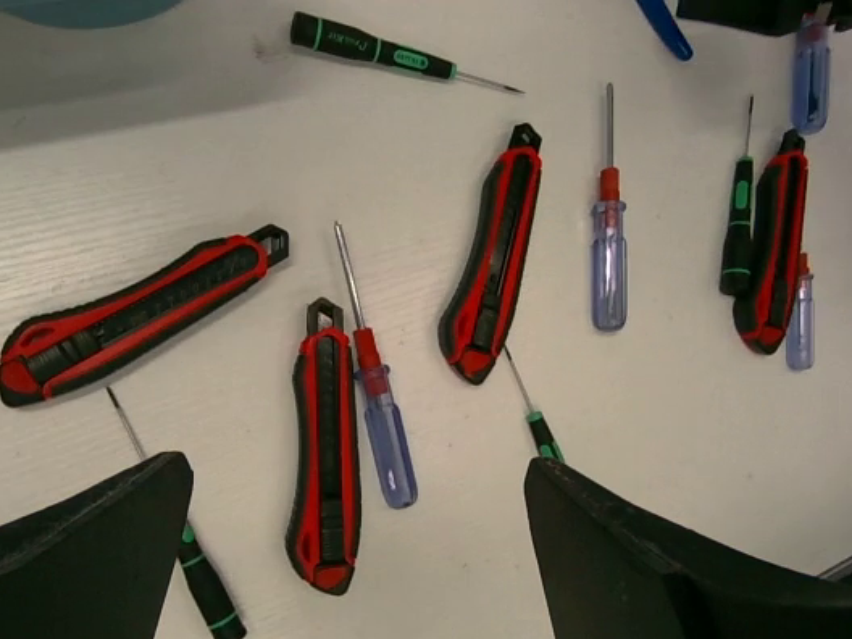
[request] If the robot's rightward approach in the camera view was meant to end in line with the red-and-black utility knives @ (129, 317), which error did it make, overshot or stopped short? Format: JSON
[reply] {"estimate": "overshot"}
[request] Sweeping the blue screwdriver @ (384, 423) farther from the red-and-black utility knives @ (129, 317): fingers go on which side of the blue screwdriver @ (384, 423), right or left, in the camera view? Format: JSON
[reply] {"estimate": "left"}
